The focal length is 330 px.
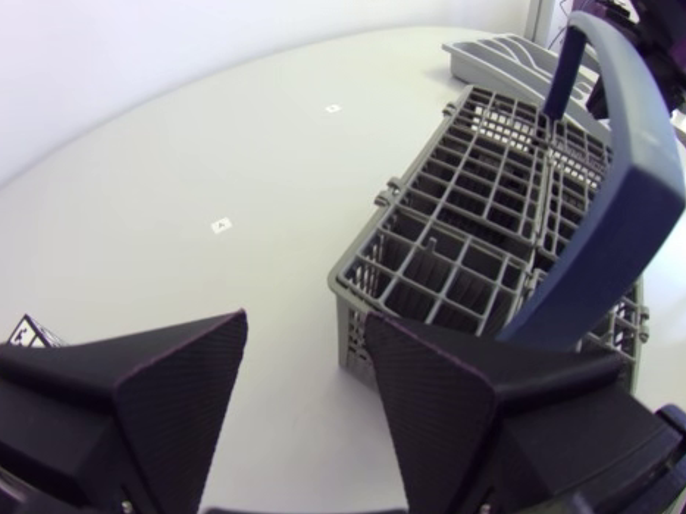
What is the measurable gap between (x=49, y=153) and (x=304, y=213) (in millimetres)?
513

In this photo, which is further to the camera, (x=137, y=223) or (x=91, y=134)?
(x=91, y=134)

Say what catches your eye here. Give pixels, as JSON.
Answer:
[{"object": "basket", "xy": [467, 215]}]

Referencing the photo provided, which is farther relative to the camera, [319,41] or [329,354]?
[319,41]

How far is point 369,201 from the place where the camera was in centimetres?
31.7

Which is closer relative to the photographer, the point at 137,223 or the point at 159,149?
the point at 137,223

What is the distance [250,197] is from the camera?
0.320m

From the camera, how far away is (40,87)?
0.319m

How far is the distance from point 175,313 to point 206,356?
20.4cm

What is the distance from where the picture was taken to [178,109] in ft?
1.436

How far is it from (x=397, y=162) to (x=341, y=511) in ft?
1.078

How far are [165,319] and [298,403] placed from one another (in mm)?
128

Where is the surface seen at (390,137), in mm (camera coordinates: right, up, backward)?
(59, 142, -380)

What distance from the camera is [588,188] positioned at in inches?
6.27

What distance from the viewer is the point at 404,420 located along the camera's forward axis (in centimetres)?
7.6

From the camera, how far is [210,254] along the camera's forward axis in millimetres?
279

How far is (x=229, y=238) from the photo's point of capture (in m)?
0.290

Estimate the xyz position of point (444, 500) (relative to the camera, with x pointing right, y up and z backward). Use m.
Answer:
(0.022, -0.050, -0.053)
